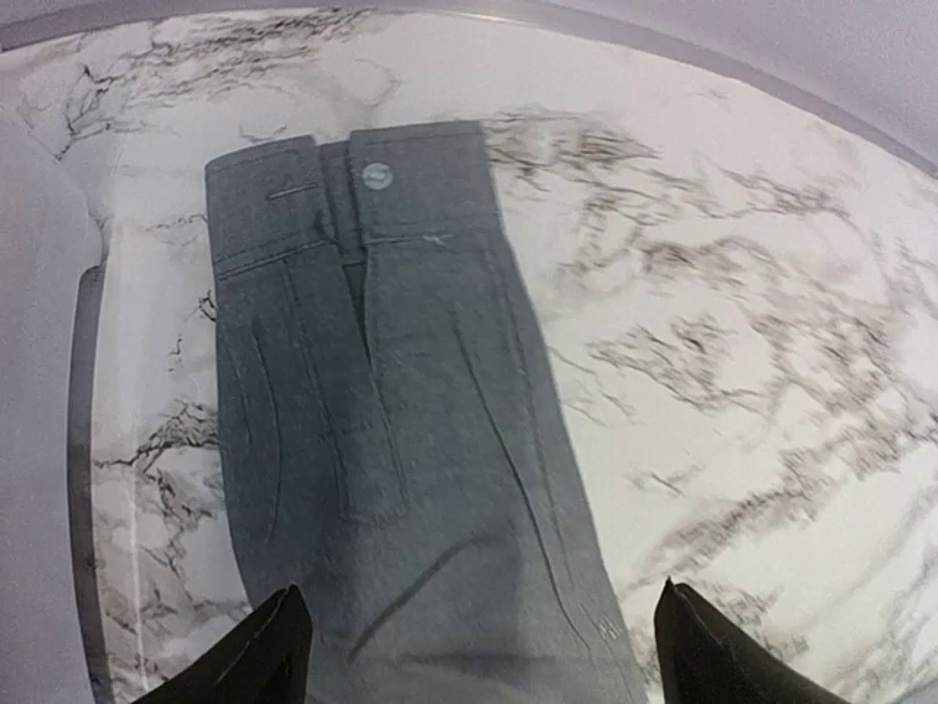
are the fingers sitting to the right of the grey cloth near (402,477)?
yes
Does a 6.3 centimetres forward stroke of the gripper leave the fingertips short of the small button near (378,176)?
yes
in the photo, does the grey cloth near (402,477) have to go down or up to get to the small button near (378,176)?
up
